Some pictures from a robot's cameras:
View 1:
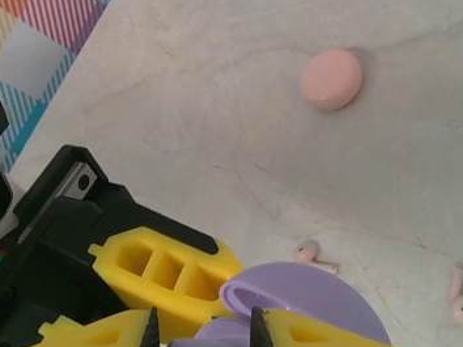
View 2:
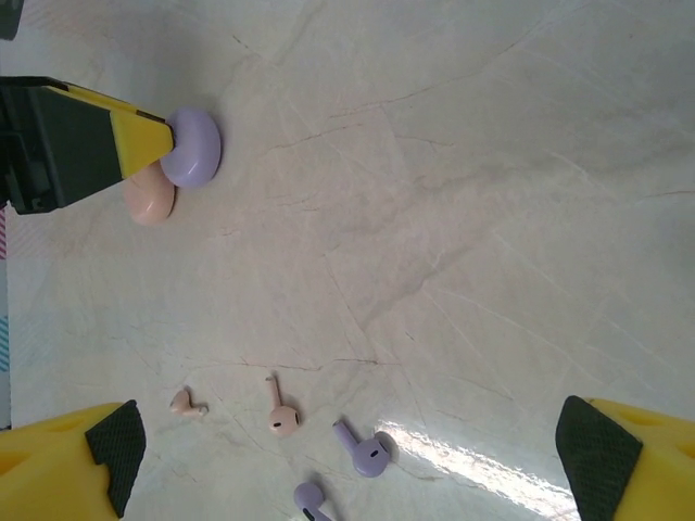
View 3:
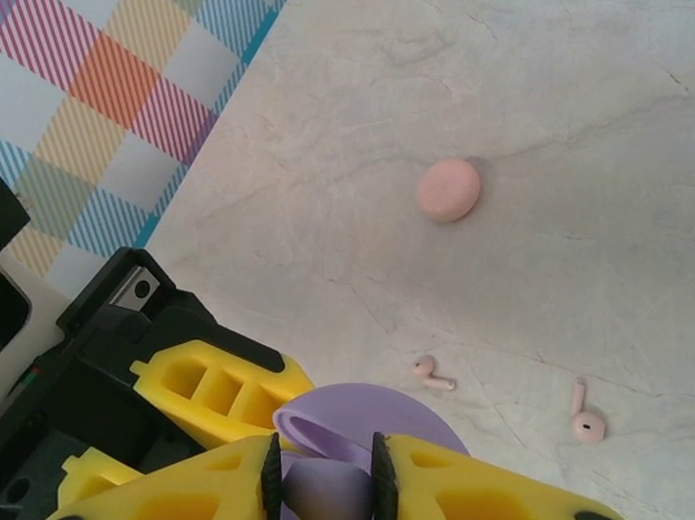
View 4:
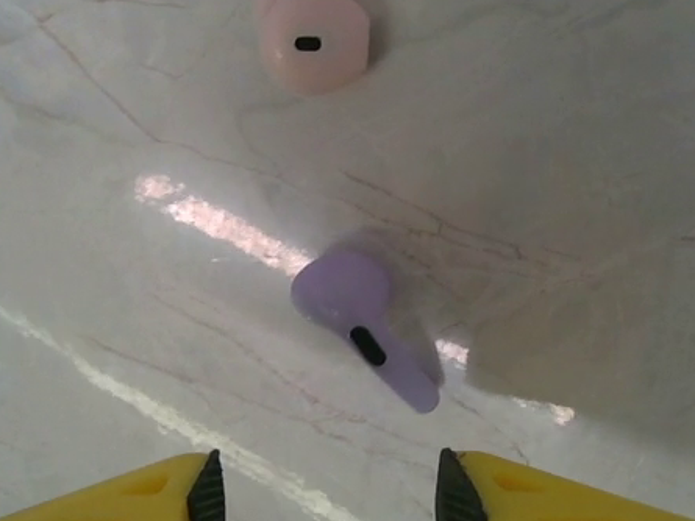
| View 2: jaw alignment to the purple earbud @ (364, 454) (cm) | right: 1 / down: 9 |
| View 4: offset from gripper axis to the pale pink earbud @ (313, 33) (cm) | left: 0 / up: 6 |
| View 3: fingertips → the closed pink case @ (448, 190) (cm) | 31 |
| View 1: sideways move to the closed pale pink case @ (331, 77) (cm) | right: 10 |
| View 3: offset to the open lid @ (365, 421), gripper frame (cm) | right: 1 / up: 0 / forward: 1 |
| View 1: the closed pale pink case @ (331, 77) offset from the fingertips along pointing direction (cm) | 30 |
